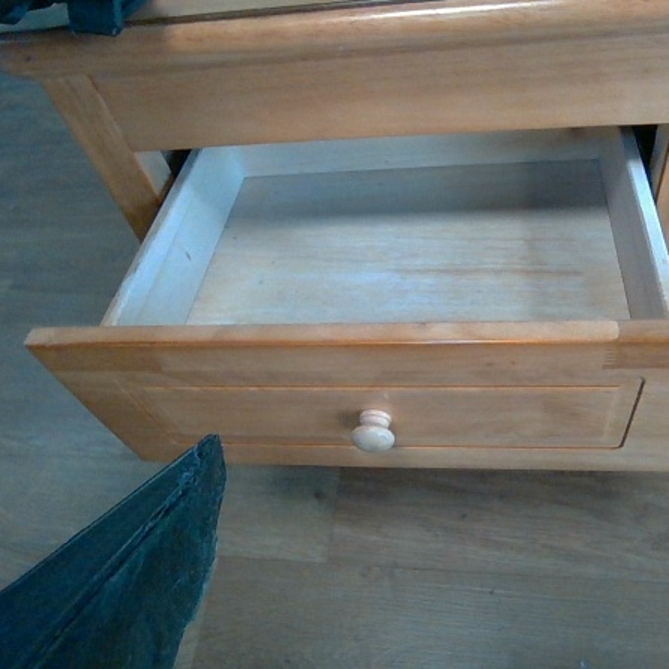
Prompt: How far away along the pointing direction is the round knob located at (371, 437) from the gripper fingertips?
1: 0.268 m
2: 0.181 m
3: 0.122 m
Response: 2

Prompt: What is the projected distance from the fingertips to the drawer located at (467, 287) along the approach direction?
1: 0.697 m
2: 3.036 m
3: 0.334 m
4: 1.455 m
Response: 3

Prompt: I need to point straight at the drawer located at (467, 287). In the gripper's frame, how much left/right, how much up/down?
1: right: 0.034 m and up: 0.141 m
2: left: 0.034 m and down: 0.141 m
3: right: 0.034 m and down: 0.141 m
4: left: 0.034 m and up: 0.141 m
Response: 3

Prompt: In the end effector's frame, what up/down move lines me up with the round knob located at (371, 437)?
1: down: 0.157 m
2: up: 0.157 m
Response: 1

